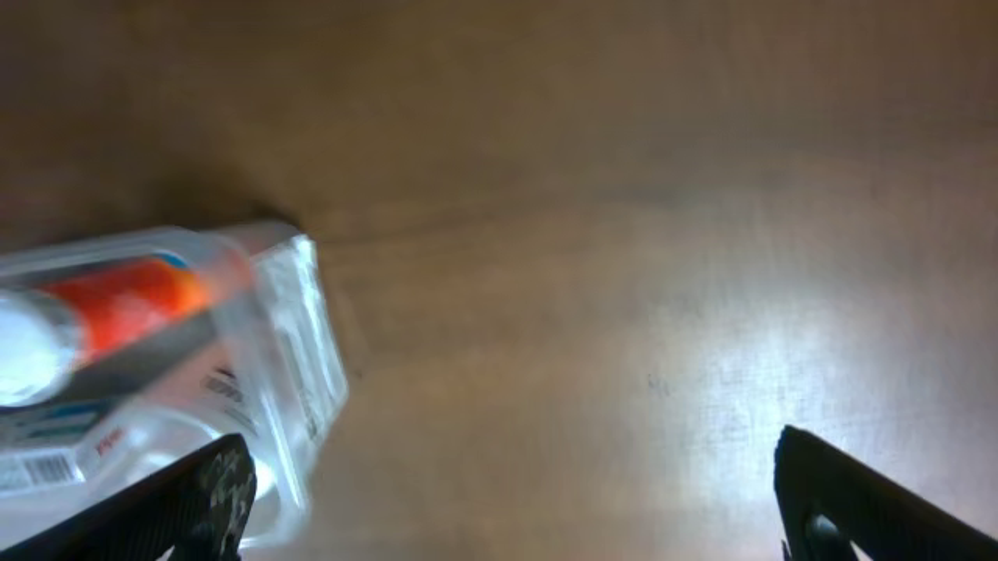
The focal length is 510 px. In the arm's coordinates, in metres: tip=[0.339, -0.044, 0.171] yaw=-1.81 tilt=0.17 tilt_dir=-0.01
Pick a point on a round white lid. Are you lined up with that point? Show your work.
Round white lid: pixel (36, 356)
Going straight down, the gripper lands at: (510, 255)
Offset right in the image ≈ -0.131 m
Offset up in the image ≈ 0.000 m
Image right, in the arm's axes = (cos(yaw), sin(yaw)) = (cos(-1.81), sin(-1.81)) = (-0.237, -0.972)
Image up, in the arm's axes = (-sin(yaw), cos(yaw)) = (0.972, -0.237)
Move = offset right * image right + offset up * image up = -0.131 * (-0.237, -0.972) + 0.000 * (0.972, -0.237) = (0.031, 0.127) m
Goal = tip + move = (0.339, -0.044) + (0.031, 0.127) = (0.370, 0.083) m
Length of the move = sqrt(0.031^2 + 0.127^2) = 0.131 m
Lined up (within 0.02 m)? 0.131 >= 0.02, so no
